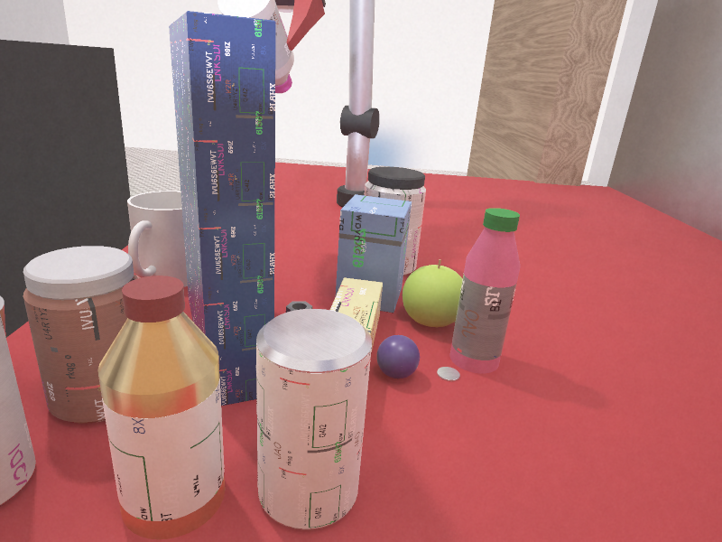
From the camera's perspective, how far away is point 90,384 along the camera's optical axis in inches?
13.73

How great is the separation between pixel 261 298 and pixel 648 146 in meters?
1.21

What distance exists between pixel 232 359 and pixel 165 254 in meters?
0.24

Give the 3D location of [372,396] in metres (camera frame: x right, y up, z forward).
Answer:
(0.010, -0.109, 0.423)

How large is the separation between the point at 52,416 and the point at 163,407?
0.18 meters

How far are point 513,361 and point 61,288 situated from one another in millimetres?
401

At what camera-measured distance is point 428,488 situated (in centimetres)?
33.3

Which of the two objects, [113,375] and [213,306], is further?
[213,306]

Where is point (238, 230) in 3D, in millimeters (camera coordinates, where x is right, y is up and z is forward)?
(-87, 29, 344)

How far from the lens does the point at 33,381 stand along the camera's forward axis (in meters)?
0.41

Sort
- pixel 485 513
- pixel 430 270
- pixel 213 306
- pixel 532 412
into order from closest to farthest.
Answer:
pixel 485 513, pixel 213 306, pixel 532 412, pixel 430 270

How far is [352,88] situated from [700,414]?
2.379ft

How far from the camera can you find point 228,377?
0.39 meters

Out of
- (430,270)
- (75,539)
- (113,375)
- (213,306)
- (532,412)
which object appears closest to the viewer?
(113,375)

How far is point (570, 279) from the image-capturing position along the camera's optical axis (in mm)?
709

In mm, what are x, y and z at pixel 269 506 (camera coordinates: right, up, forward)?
(-56, -144, 296)

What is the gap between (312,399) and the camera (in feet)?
0.84

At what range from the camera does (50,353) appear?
337 millimetres

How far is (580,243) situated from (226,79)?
2.458 ft

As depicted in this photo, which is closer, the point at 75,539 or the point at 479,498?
the point at 75,539

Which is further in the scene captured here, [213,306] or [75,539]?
[213,306]

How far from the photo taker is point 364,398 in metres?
0.28

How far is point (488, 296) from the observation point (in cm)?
43.6
